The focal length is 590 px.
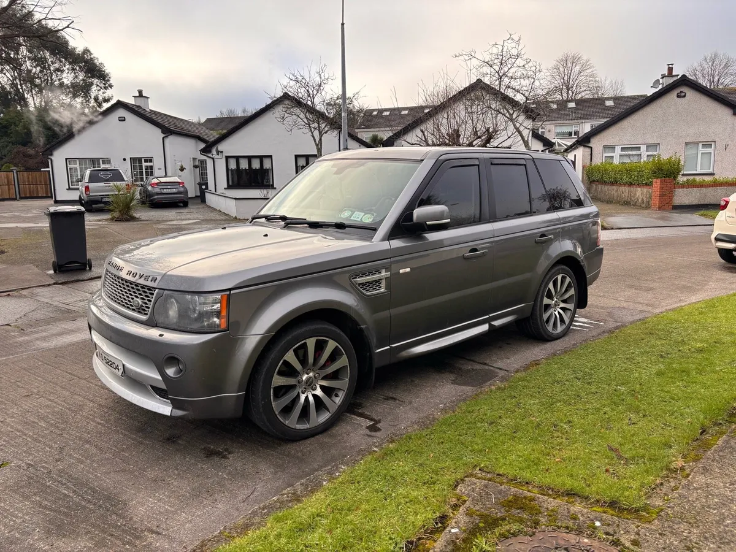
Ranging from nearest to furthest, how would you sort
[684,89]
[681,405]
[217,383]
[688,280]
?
1. [217,383]
2. [681,405]
3. [688,280]
4. [684,89]

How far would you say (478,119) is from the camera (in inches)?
800

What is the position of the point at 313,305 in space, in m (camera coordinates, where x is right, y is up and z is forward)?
(-0.35, -0.19, 3.76)

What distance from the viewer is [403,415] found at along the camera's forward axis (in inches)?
169

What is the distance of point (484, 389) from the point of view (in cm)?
470

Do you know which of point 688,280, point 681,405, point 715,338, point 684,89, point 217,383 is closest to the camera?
point 217,383

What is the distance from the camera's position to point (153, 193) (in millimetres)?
27391

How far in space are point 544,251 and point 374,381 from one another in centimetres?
220

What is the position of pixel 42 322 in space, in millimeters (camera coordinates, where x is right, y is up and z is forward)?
(-4032, -573, 7242)

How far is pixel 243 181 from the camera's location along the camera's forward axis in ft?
110

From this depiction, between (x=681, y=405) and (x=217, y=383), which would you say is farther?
(x=681, y=405)

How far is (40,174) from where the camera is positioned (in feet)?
128

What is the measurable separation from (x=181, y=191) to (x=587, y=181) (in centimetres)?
2120

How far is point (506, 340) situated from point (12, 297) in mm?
7088

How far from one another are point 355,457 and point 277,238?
1.69 m

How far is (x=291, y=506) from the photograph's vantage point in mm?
3090

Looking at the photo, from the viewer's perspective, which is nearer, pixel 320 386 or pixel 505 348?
pixel 320 386

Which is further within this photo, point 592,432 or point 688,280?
point 688,280

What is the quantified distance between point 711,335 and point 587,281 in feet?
4.22

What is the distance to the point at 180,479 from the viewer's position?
3.46 meters

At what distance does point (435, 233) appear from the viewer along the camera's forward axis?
466cm

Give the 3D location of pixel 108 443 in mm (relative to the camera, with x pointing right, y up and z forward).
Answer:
(-1728, -1112, 3895)

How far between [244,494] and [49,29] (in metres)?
13.4
